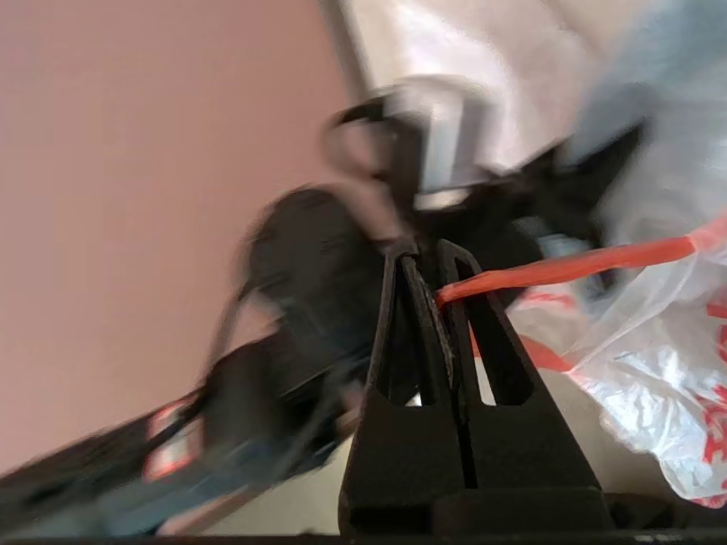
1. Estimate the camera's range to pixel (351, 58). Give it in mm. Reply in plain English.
In this image, the depth of pixel (351, 58) is roughly 844mm.
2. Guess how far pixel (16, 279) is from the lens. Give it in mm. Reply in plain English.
The camera sees pixel (16, 279) at a depth of 616mm.
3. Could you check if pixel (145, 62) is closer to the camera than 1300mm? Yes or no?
Yes.
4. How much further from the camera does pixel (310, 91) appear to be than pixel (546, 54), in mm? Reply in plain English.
Behind pixel (546, 54), at a greater camera distance, sits pixel (310, 91), by 279mm.
